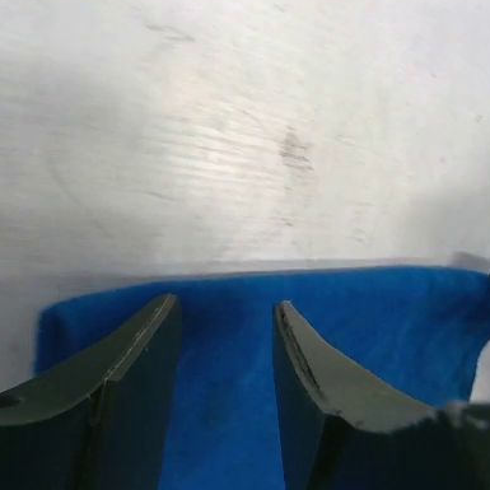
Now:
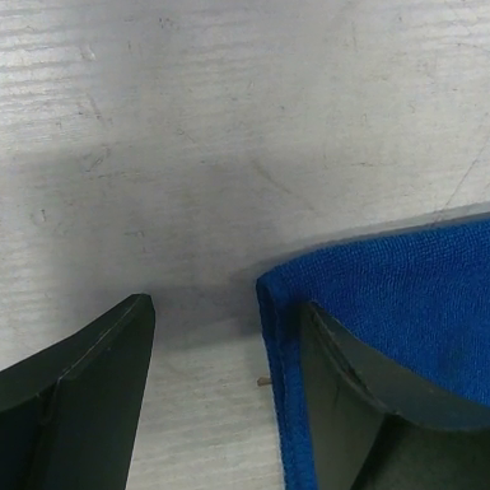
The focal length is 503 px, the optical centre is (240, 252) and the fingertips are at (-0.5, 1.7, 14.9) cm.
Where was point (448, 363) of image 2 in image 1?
[212, 413]
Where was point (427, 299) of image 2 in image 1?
[198, 344]
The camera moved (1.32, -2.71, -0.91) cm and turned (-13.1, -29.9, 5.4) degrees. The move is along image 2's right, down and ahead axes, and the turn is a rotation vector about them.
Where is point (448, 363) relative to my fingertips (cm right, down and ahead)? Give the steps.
Same point in image 1: (212, 413)
Lens distortion: small
Corrected for the turn = (212, 413) rotated by (13.1, 29.9, -5.4) degrees = (500, 291)
Disparity in y = 291 - 363 = -72 px
Pixels from centre = 291 - 252 = 39 px
Depth = (focal length * move down - pixels from centre * move ahead) / disparity = (503 * (-2.71) - 39 * (-0.91)) / (-72) = (-1363.13 - (-35.49)) / (-72) = -1327.64 / (-72) = 18.4 cm
Right of the camera = (x - centre x) * depth / focal length = (448 - 240) * 18.4 / 503 = 7.6 cm
Down from the camera = (y - centre y) * depth / focal length = (363 - 252) * 18.4 / 503 = 4.1 cm
Offset = (right, down, depth) - fingertips = (7.6, 4.1, 18.4) - (-0.5, 1.7, 14.9) = (8.1, 2.4, 3.5) cm
Would the fingertips close on that exact spot? no
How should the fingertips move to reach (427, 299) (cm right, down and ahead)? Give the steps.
Same point in image 1: (198, 344)
Lens distortion: small
Corrected for the turn = (198, 344) rotated by (13.1, 29.9, -5.4) degrees = (479, 219)
Disparity in y = 219 - 299 = -80 px
Pixels from centre = 219 - 252 = -33 px
Depth = (focal length * move down - pixels from centre * move ahead) / disparity = (503 * (-2.71) - (-33) * (-0.91)) / (-80) = (-1363.13 - 30.03) / (-80) = -1393.16 / (-80) = 17.4 cm
Right of the camera = (x - centre x) * depth / focal length = (427 - 240) * 17.4 / 503 = 6.5 cm
Down from the camera = (y - centre y) * depth / focal length = (299 - 252) * 17.4 / 503 = 1.6 cm
Offset = (right, down, depth) - fingertips = (6.5, 1.6, 17.4) - (-0.5, 1.7, 14.9) = (7.0, -0.1, 2.5) cm
Would the fingertips close on that exact spot? no
